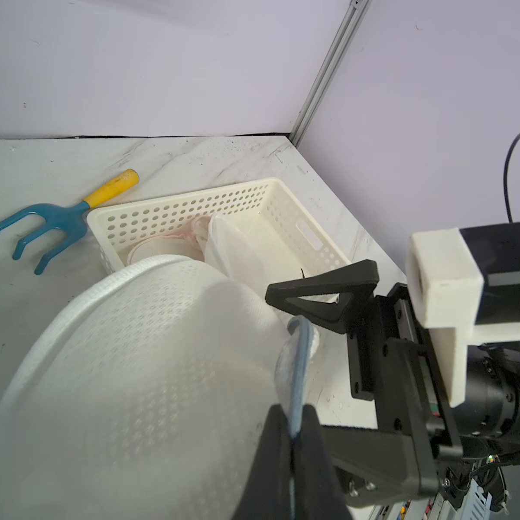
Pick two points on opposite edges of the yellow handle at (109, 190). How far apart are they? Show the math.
Real span ≈ 9.2 cm
Opposite edges: (88, 204), (137, 173)
Span in pixels = √((137 - 88)² + (204 - 173)²) = 58 px
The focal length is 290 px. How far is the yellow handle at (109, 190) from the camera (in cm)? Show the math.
Distance = focal length · real span / span in pixels = 290 · 9.2 / 58 = 46.0 cm
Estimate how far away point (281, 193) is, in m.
0.579
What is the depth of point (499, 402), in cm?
17.6
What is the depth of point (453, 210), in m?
0.695
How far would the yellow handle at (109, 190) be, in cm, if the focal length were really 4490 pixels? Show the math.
Distance = focal length · real span / span in pixels = 4490 · 9.2 / 58 = 712.2 cm
